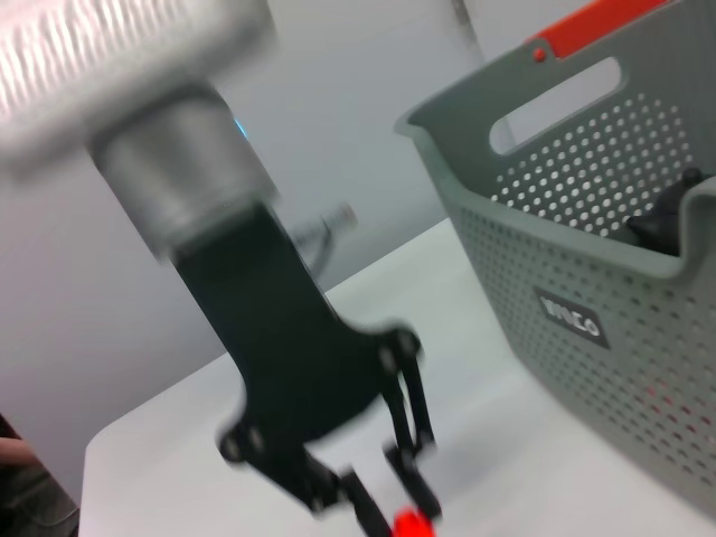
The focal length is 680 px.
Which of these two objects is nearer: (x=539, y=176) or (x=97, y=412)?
(x=539, y=176)

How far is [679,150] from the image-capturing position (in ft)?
1.67

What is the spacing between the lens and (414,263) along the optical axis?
0.72 metres

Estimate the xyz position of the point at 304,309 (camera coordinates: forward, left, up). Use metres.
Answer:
(0.283, 0.025, -0.016)

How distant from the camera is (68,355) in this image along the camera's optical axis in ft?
2.65

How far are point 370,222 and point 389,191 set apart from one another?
44 millimetres

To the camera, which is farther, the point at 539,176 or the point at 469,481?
the point at 539,176

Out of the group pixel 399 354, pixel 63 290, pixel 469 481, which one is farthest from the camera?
pixel 63 290

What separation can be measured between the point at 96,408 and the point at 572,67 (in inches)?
26.44

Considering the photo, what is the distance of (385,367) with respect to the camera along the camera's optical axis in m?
0.29

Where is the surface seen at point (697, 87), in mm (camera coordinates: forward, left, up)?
(492, -239, 133)

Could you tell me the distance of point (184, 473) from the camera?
1.867 ft

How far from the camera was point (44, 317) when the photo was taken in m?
0.79

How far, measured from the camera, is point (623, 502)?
351mm

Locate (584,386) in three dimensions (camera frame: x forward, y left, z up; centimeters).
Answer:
(36.0, -11.6, -6.0)

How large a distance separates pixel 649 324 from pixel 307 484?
15.9 centimetres

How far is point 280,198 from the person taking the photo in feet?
2.62

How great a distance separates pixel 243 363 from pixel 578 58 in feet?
1.10

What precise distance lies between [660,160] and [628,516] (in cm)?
28.1

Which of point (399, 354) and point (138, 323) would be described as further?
point (138, 323)

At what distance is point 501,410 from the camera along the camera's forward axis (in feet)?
1.49

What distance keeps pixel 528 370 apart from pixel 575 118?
0.18 meters

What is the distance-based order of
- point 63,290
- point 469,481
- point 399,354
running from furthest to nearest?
point 63,290 > point 469,481 > point 399,354
